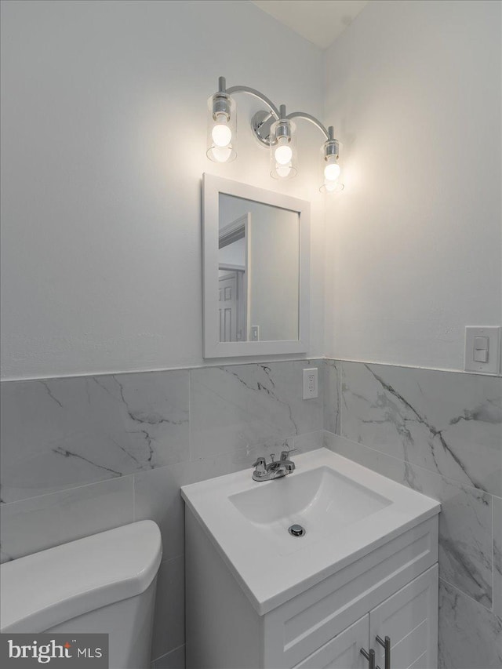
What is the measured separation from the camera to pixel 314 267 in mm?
1316

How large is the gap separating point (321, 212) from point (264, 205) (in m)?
0.30

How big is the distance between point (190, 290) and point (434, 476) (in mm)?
975

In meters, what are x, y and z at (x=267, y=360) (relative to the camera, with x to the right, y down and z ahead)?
(0.07, 0.10, 1.19)

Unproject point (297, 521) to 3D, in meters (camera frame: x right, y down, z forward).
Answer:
(0.16, 0.64, 1.05)

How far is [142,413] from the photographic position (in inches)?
37.1

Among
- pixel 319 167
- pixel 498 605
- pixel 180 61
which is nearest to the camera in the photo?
pixel 498 605

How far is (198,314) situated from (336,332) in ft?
1.99

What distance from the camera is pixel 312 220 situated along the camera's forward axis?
1306mm

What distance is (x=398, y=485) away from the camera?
105cm

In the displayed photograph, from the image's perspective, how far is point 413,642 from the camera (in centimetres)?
89

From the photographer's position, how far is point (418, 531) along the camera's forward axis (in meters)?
0.89

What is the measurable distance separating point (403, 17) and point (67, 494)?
1.83 m

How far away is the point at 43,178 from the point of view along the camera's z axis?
0.81 metres

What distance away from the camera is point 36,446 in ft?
2.62

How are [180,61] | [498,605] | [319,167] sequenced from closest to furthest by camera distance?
[498,605], [180,61], [319,167]

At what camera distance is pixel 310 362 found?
1.29 meters

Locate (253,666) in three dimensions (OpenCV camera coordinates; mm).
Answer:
(6, 689, 636)

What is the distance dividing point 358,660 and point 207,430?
27.3 inches

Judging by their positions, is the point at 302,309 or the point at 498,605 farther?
the point at 302,309

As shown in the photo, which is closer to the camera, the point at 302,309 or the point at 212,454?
the point at 212,454

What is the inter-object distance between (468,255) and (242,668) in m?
1.18
